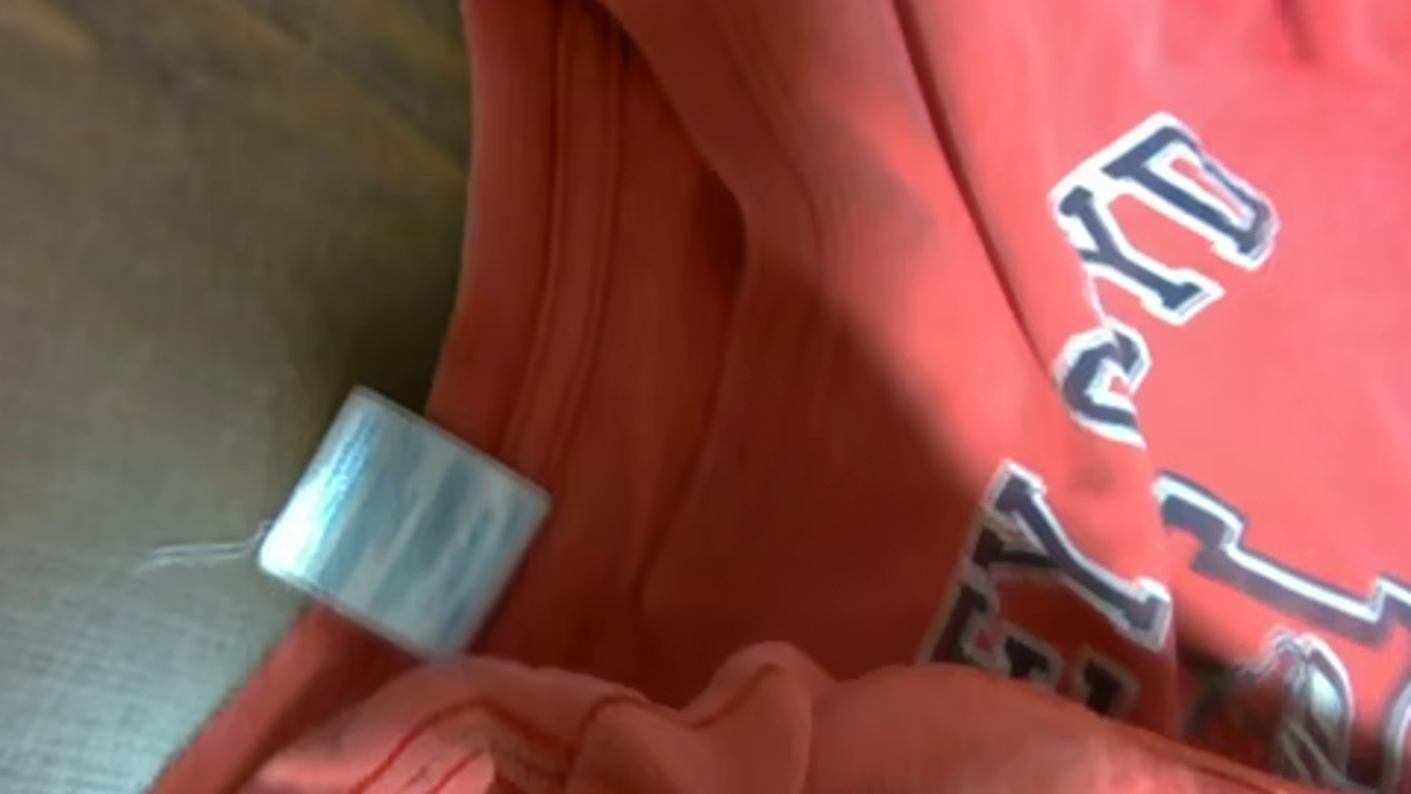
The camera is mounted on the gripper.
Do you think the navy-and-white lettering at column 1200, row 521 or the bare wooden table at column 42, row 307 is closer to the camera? The bare wooden table is nearer the lens.
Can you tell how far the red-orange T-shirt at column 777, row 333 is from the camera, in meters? Maybe 0.177 meters.
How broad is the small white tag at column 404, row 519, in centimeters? I'd say 3.7 centimeters.
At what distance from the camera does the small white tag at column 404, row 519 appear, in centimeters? Approximately 15.8 centimeters.
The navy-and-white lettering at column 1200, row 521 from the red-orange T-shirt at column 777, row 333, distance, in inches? Roughly 4.8 inches in a straight line.
